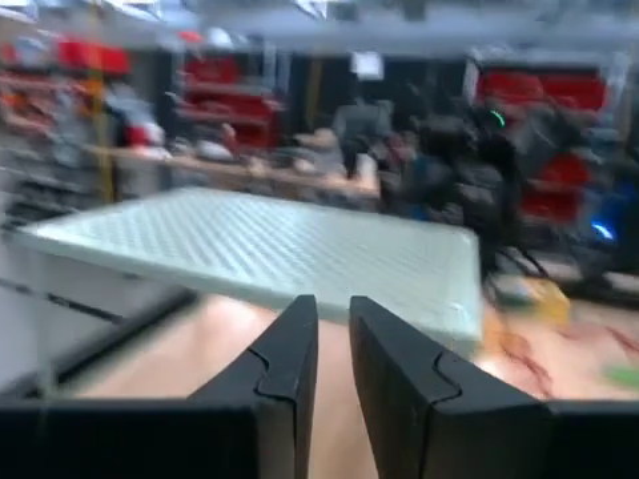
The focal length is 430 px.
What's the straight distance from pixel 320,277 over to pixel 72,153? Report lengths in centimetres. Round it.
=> 295 cm
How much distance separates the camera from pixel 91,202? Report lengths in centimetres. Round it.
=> 274 cm
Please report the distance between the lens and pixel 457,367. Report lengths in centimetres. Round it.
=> 7 cm
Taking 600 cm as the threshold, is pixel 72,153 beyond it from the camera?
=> no
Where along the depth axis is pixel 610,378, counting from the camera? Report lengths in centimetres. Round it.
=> 48 cm
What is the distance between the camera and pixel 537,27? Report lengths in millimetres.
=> 3820 mm
